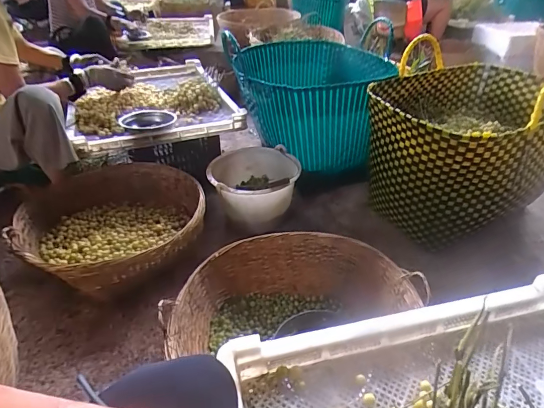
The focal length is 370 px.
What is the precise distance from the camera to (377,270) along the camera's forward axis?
890 millimetres

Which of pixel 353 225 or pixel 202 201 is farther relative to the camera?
pixel 353 225

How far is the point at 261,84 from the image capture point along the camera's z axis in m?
1.227

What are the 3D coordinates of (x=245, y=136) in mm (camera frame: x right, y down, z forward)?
(-122, -320, 1761)

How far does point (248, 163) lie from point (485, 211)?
0.771 m

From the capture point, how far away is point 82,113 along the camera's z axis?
4.519 feet

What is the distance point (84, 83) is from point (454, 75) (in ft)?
4.513

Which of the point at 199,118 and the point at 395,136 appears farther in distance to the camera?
the point at 199,118

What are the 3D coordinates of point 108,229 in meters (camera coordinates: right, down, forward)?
(-0.478, 0.075, 1.128)

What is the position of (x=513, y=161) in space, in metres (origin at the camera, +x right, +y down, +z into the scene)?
(0.639, -0.113, 0.933)

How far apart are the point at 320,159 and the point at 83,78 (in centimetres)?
93.9

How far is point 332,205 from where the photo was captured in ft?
4.586

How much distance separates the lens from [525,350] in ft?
1.729

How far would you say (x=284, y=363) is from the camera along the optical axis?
51.9 centimetres

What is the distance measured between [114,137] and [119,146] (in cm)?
4.6

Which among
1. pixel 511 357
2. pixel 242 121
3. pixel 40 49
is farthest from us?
pixel 40 49

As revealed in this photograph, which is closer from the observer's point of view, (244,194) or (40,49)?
(244,194)

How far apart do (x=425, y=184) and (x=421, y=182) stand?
0.015 metres

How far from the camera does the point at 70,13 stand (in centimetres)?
234.4

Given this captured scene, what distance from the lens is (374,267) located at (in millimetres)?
896

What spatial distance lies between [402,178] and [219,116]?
71.2 centimetres

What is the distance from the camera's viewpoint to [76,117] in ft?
4.614

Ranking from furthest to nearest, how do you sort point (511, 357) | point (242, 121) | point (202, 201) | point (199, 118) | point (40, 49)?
point (40, 49)
point (199, 118)
point (242, 121)
point (202, 201)
point (511, 357)
